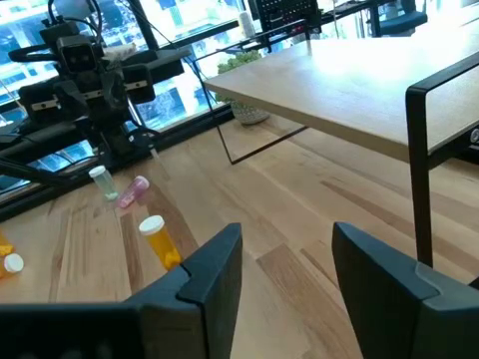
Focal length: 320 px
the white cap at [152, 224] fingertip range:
10.7 in
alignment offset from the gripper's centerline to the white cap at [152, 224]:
5.1 in left / 4.4 in down
